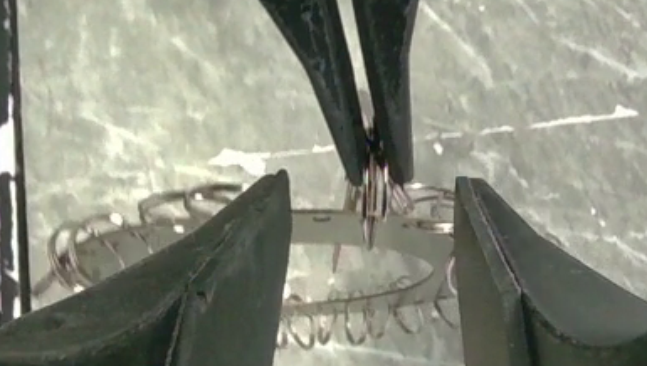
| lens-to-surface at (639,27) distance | 23 inches. |
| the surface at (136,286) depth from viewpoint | 4 inches. |
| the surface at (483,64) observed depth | 21 inches. |
